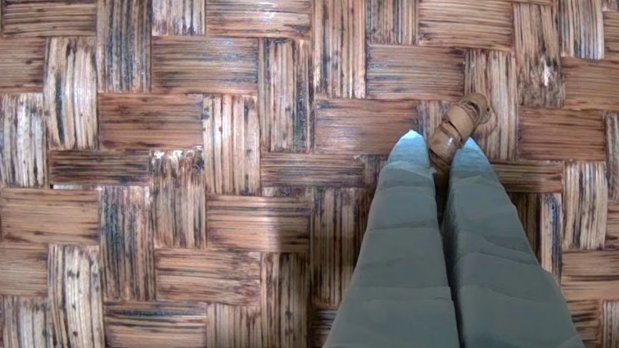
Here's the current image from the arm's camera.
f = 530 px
the small loop handle at pixel (462,121) → pixel (342,73) length (centimeters)	3.3
distance between pixel (384,270) and pixel (27,234) (centimeters)	9.3
more remote of pixel (384,270) and pixel (27,234)	pixel (27,234)
pixel (6,337) camera range (centimeters)	14.2
distance between pixel (494,10) and pixel (167,310) (centimeters)	11.6
camera range to the small loop handle at pixel (462,121) (centimeters)	13.3
pixel (342,73) z distance from camera (centimeters)	13.8
depth of pixel (494,10) (centimeters)	13.6
